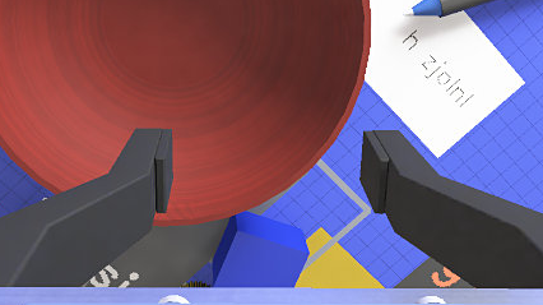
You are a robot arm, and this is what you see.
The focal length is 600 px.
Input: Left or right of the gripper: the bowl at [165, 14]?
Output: Left.
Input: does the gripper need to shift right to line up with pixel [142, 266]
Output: No.
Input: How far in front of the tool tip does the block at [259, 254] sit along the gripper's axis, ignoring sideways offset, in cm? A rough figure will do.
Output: 12 centimetres.
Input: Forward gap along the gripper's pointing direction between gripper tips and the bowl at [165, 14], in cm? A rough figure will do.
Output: 14 centimetres.
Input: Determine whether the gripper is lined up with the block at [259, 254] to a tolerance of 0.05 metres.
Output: No.
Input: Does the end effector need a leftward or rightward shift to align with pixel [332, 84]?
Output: Right.
